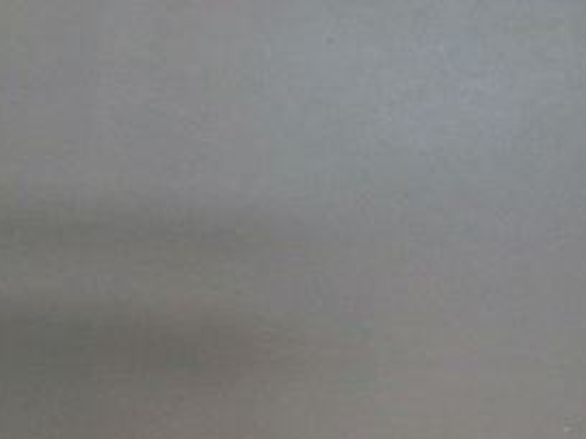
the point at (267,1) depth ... 59 cm
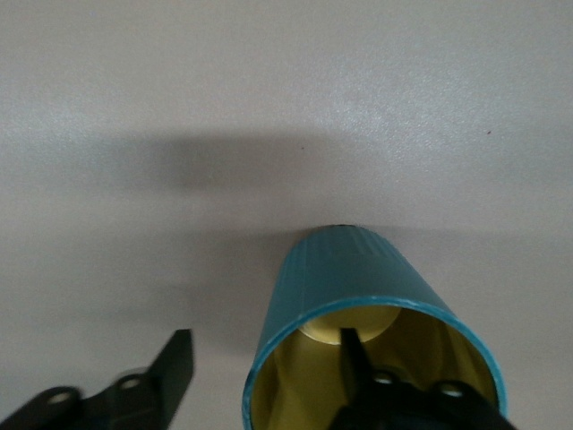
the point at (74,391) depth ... 11 cm
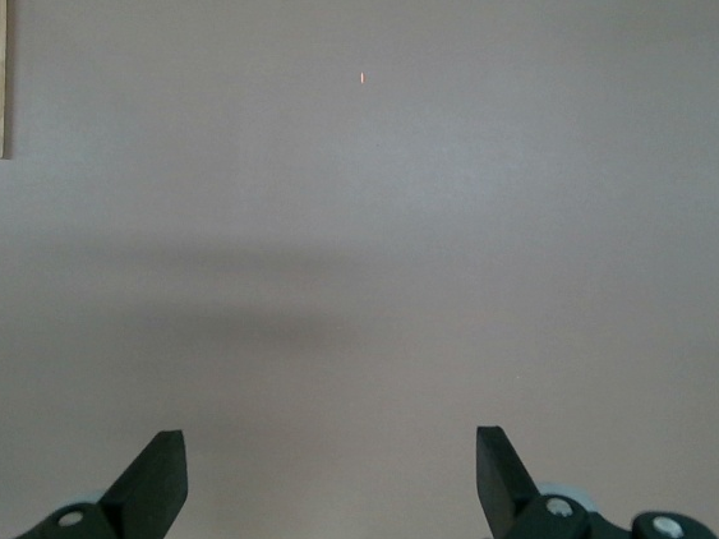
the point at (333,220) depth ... 60 cm
